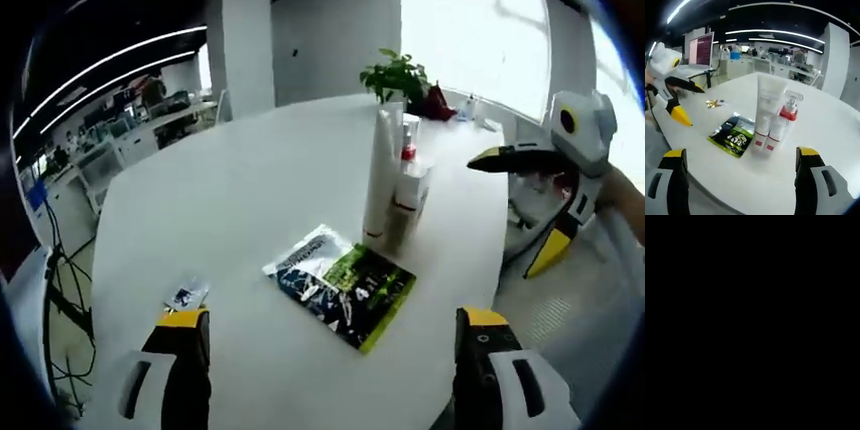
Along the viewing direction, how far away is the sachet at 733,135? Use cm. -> About 27.8 centimeters.
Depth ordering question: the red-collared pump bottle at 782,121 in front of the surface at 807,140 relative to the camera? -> Yes.
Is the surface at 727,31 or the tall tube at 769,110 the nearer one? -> The tall tube at 769,110.
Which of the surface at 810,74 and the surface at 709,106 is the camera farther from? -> The surface at 810,74.
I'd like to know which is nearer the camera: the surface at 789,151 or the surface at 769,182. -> The surface at 769,182.
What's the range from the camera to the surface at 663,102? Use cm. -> About 12.7 centimeters.
